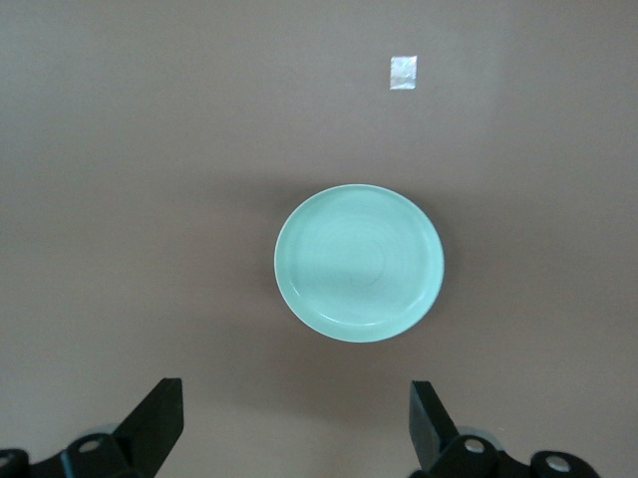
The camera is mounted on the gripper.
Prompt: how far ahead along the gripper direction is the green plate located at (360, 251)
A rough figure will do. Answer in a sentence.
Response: The along-axis distance from the fingertips to the green plate works out to 0.27 m.

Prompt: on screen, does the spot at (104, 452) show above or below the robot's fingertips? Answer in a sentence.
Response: The spot at (104, 452) appears below the robot's fingertips in the photo.

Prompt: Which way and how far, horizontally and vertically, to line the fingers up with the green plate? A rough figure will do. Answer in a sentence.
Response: Along its own axes, the gripper should go toward the green plate by 0.05 m right and 0.03 m up.

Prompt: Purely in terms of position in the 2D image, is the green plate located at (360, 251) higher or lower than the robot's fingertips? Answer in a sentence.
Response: In the 2D image, the green plate located at (360, 251) appears higher than the robot's fingertips.

